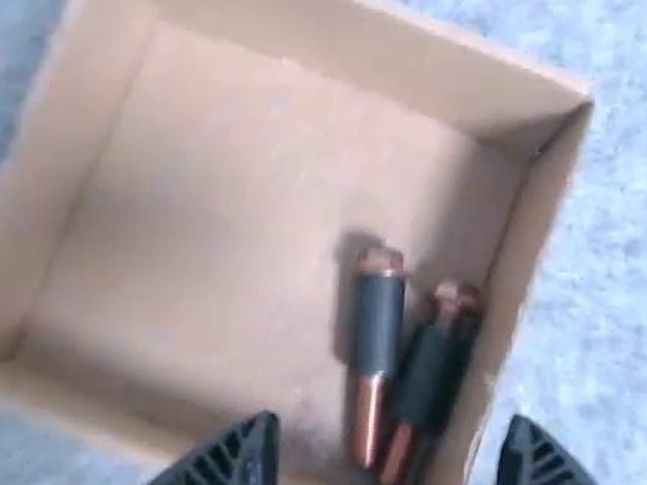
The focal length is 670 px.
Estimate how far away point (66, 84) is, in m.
0.199
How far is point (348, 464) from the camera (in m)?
0.230
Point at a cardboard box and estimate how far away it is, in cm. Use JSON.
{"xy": [237, 116], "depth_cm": 24.0}
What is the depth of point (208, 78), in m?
0.240
